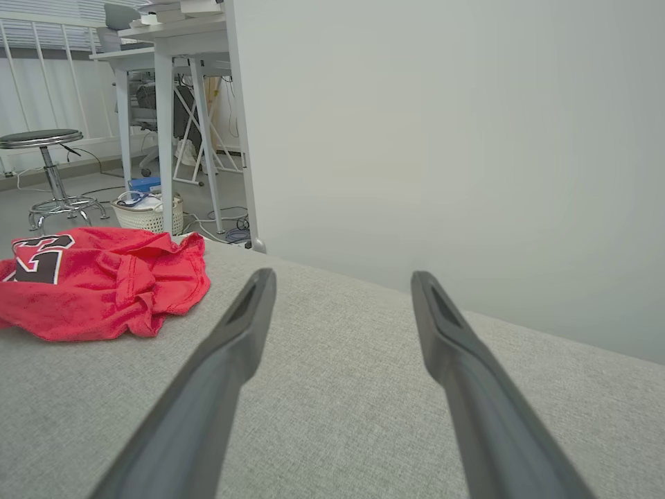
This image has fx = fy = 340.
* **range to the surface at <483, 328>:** 35.5 centimeters.
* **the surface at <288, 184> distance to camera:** 74.4 centimeters.
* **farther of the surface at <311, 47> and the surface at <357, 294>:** The surface at <311, 47>.
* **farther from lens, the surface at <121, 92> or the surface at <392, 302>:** The surface at <121, 92>.
